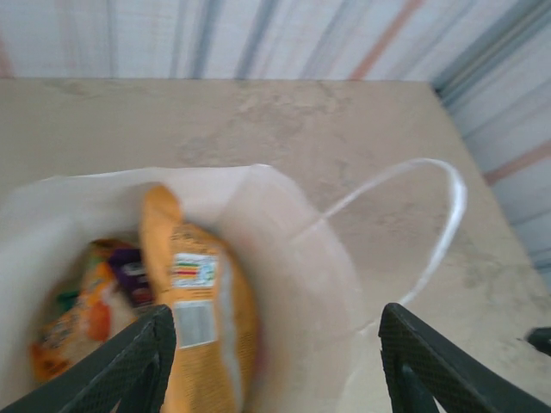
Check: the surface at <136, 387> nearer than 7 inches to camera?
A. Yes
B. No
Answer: A
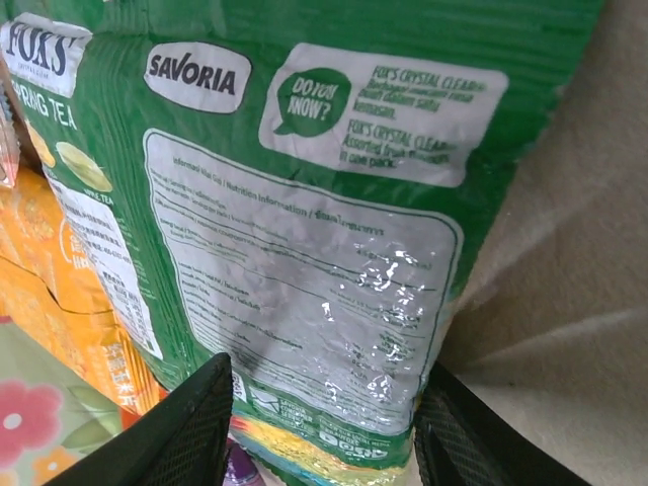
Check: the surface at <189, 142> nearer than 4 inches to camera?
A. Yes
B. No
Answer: A
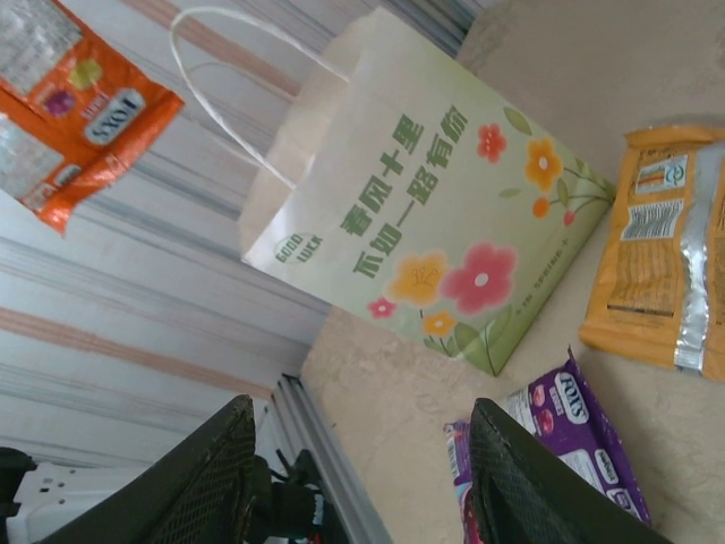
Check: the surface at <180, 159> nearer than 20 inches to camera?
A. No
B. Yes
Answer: A
